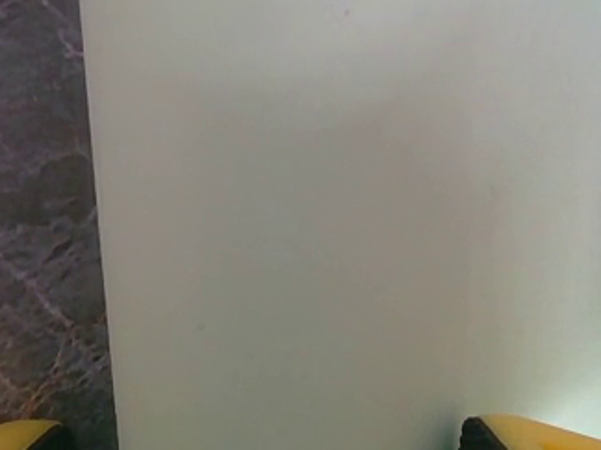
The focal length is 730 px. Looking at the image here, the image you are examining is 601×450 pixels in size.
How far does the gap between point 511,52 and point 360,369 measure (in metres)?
0.046

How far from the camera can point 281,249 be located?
0.090m

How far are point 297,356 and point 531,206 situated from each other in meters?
0.038

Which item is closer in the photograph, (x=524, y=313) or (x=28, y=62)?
(x=28, y=62)

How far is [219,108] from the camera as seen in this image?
0.083 m

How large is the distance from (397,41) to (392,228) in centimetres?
2.4

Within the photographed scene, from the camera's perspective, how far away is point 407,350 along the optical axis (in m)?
0.100

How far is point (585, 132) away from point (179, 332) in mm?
62

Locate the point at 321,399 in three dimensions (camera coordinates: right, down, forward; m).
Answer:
(0.003, 0.023, 0.097)

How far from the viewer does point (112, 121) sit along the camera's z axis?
3.23 inches

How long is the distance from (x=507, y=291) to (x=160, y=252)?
49 mm

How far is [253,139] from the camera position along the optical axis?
0.086 metres

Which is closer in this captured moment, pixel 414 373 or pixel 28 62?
pixel 28 62

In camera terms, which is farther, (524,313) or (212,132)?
(524,313)

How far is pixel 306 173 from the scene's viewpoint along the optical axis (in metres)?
0.089

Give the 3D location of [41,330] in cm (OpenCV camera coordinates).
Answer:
(-3.1, 1.3, 8.7)

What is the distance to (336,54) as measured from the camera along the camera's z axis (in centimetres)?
8.6

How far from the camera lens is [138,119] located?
0.270 feet

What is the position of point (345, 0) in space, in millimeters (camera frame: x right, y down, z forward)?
(5, -26, 85)

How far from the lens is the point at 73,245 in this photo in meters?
0.086
